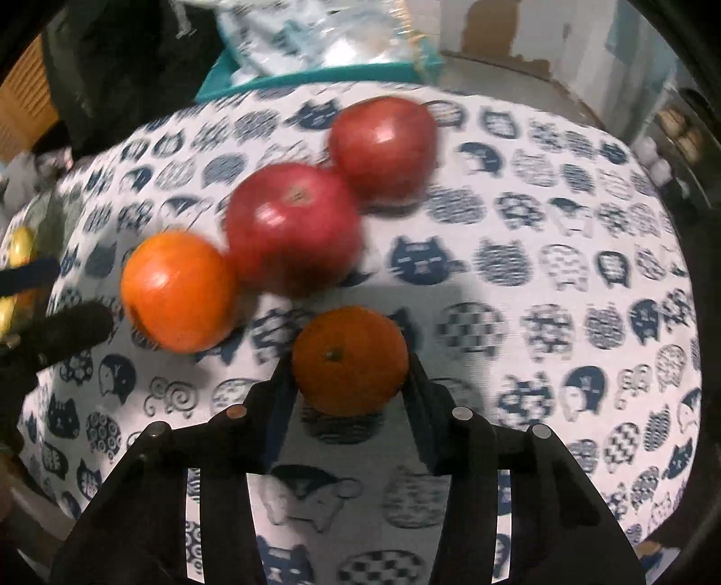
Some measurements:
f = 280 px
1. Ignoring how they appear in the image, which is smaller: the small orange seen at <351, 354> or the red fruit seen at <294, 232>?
The small orange.
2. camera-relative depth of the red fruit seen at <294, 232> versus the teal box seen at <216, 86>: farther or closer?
Closer.
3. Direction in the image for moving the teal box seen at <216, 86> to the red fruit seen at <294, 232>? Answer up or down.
Down.
